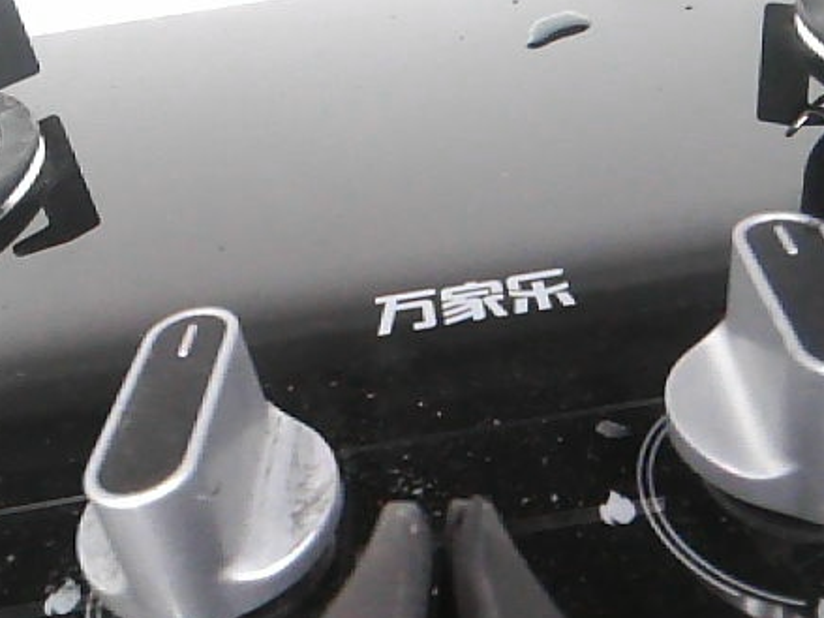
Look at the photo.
Question: i need the depth for the silver control knob at <214, 493>
Answer: 13.6 centimeters

Question: The silver control knob at <214, 493> less wide than 6.8 centimeters?
Answer: Yes

